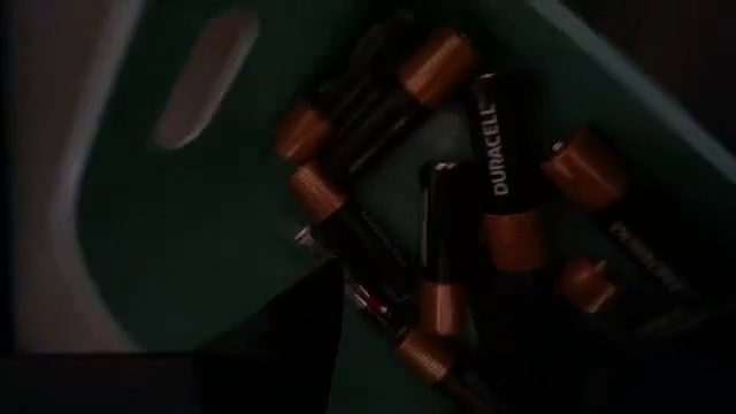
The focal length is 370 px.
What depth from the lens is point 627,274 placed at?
0.11 metres

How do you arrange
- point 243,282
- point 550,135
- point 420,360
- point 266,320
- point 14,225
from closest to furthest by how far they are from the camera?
point 266,320 < point 550,135 < point 420,360 < point 243,282 < point 14,225

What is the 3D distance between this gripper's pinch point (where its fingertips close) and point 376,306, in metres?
0.02

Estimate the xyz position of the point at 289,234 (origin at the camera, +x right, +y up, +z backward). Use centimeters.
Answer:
(-3.2, -0.9, -14.5)

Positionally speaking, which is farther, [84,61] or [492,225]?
[84,61]

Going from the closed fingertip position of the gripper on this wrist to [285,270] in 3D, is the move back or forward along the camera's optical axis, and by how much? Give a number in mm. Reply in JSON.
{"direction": "forward", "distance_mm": 39}

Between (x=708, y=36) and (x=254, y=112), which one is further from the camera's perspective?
(x=254, y=112)

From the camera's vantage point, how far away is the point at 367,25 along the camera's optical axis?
114 mm

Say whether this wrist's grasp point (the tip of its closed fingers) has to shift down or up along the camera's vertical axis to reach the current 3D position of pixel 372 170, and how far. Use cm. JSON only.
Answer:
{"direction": "up", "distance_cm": 3.2}

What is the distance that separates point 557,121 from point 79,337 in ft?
0.83

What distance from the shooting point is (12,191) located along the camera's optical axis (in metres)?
0.18

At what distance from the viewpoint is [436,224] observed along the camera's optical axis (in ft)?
0.37

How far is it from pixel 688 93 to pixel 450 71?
0.06 metres

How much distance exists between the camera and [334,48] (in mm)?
118

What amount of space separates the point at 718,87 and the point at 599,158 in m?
0.03

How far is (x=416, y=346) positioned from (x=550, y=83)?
9.0cm

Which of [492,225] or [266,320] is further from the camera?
[492,225]

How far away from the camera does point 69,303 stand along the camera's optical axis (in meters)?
0.20

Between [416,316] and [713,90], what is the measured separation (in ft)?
0.32

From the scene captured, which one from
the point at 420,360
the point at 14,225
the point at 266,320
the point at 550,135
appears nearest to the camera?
the point at 266,320

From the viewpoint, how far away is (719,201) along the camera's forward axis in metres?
0.09

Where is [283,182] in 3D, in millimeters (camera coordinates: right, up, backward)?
(-32, 10, -139)

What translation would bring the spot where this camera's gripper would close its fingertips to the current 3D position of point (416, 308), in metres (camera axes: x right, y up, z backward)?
(0.005, -0.014, -0.014)

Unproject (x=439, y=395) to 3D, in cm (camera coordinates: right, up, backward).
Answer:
(2.5, -6.6, -13.2)

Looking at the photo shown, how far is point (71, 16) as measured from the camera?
0.451 ft

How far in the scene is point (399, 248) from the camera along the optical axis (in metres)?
0.13

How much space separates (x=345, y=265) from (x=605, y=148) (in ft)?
0.28
